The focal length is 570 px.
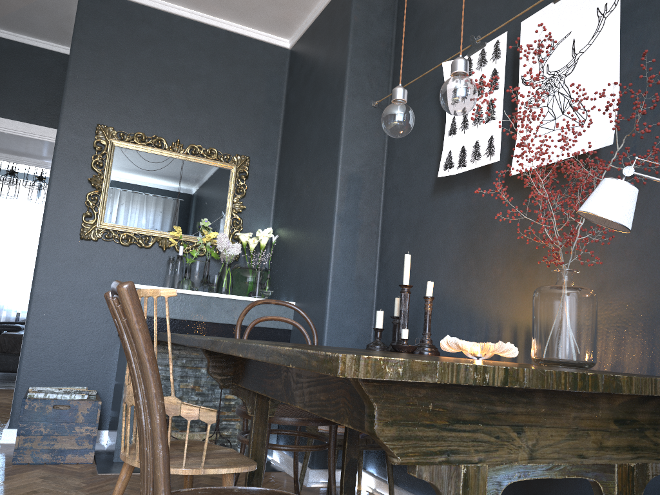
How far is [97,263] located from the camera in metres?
3.68

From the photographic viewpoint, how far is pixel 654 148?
5.03 feet

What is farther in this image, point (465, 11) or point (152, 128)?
point (152, 128)

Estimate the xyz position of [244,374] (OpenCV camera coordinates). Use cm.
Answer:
(-29, 40, 195)

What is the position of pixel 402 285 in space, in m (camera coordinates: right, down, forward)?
(0.30, 0.12, 2.35)

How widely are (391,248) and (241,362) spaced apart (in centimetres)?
140

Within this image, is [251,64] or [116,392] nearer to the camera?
[116,392]

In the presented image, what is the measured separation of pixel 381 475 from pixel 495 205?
1.50 m

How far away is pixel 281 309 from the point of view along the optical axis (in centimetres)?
353

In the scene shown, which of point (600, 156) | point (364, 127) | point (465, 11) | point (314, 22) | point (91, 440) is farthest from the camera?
point (314, 22)

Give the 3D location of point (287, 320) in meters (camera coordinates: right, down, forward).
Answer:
(-0.20, 0.30, 2.66)

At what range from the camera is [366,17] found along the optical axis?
3.42 metres

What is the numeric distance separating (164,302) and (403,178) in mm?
1520

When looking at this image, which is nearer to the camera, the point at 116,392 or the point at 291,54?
the point at 116,392

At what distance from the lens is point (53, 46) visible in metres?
4.76

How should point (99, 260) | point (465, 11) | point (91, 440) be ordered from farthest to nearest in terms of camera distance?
point (99, 260), point (91, 440), point (465, 11)

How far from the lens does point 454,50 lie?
2.87m

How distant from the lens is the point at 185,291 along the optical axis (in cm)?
329

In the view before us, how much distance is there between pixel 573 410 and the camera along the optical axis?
113cm

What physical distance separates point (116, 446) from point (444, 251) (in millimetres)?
2044

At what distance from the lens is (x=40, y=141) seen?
16.0ft

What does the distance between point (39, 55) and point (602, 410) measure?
5.02 metres

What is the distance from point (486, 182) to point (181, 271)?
2.08 m
